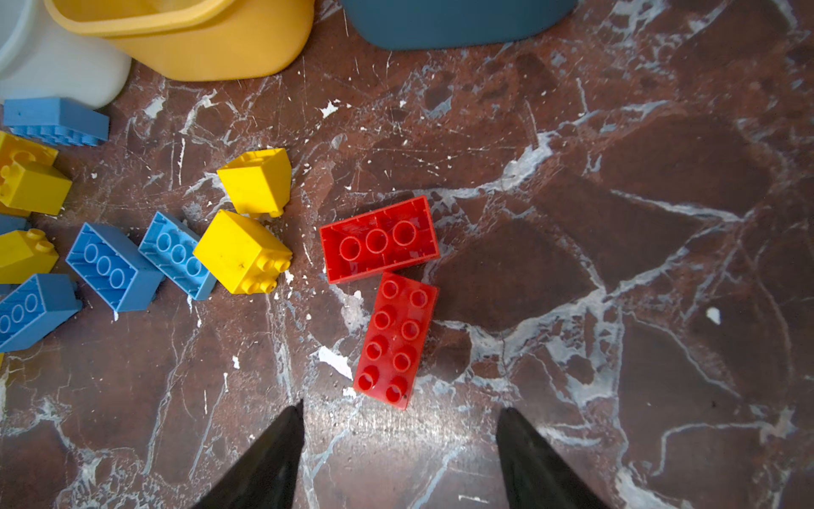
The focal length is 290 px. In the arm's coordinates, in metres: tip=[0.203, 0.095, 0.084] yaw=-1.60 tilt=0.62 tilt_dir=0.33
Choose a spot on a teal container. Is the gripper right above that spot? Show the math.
Teal container: pixel (394, 23)
Spot straight below the gripper: (421, 370)
Error right in the image ≈ -0.009 m
Error up in the image ≈ 0.174 m
Image right, in the arm's axes = (cos(yaw), sin(yaw)) = (cos(-1.60), sin(-1.60)) = (-0.029, -1.000)
Image up, in the arm's axes = (-sin(yaw), cos(yaw)) = (1.000, -0.029)
Move = error right × image right + error up × image up = -0.009 × (-0.029, -1.000) + 0.174 × (1.000, -0.029) = (0.174, 0.004) m
Target = tip + move = (0.203, 0.095) + (0.174, 0.004) = (0.377, 0.099) m
Length of the move = √(0.174² + 0.004²) = 0.174 m
Lined up (within 0.02 m)? 0.174 ≥ 0.02, so no
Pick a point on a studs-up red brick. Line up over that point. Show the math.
Studs-up red brick: pixel (405, 299)
Spot straight below the gripper: (421, 370)
Error right in the image ≈ -0.008 m
Error up in the image ≈ 0.035 m
Image right, in the arm's axes = (cos(yaw), sin(yaw)) = (cos(-1.60), sin(-1.60)) = (-0.029, -1.000)
Image up, in the arm's axes = (-sin(yaw), cos(yaw)) = (1.000, -0.029)
Move = error right × image right + error up × image up = -0.008 × (-0.029, -1.000) + 0.035 × (1.000, -0.029) = (0.035, 0.007) m
Target = tip + move = (0.203, 0.095) + (0.035, 0.007) = (0.238, 0.102) m
Length of the move = √(0.035² + 0.007²) = 0.036 m
Lined up already (within 0.02 m)? 0.036 ≥ 0.02, so no
